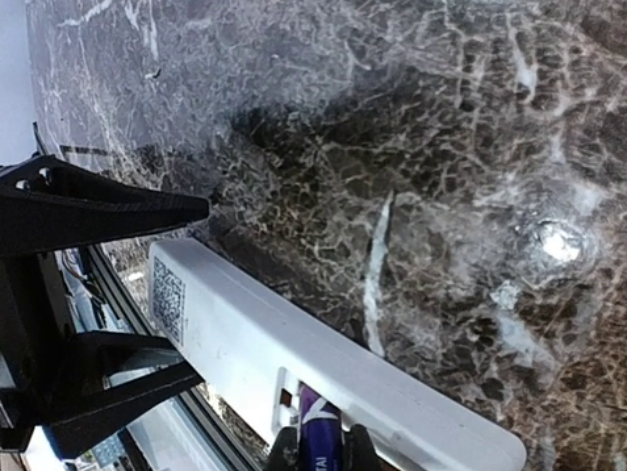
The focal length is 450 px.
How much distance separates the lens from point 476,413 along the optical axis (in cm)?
9.1

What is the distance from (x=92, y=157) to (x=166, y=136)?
6.07 inches

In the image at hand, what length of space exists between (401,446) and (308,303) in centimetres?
5.4

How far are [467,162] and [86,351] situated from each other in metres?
0.167

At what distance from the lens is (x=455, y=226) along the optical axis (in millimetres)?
82

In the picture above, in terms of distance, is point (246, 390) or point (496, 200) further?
point (246, 390)

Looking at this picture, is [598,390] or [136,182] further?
[136,182]

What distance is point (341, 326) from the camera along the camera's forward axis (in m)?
0.120

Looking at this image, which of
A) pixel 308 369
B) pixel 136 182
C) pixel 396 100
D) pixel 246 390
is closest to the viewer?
pixel 396 100

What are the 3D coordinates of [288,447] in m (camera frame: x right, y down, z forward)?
(-0.005, 0.042, 0.083)

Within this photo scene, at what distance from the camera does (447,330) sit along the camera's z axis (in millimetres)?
91

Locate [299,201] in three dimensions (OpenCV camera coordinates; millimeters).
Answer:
(-4, -9, 117)

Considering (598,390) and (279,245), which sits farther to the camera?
(279,245)

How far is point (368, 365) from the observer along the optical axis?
10.5 cm

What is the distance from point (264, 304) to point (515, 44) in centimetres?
9.5

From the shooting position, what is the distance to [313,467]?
0.279ft

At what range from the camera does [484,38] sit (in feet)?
0.212

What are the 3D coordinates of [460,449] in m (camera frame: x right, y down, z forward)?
(0.029, 0.042, 0.079)

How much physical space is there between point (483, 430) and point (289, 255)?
0.231ft

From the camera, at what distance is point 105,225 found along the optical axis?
129 mm

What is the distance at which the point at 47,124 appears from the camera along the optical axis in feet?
1.466

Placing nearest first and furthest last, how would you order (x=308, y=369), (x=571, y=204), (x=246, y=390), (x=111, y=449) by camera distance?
(x=571, y=204) < (x=308, y=369) < (x=246, y=390) < (x=111, y=449)

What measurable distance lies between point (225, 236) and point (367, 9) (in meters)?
0.098
